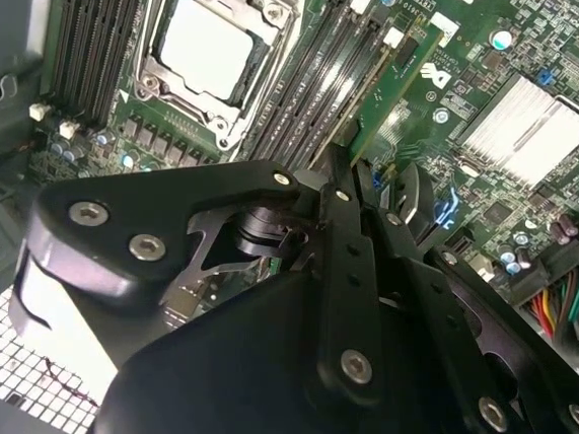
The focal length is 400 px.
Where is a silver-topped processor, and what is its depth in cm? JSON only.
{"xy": [204, 49], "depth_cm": 20.7}
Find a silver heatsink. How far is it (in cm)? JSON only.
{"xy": [525, 123], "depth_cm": 18.8}
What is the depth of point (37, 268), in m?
0.071
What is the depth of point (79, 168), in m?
0.275
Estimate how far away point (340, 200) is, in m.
0.127
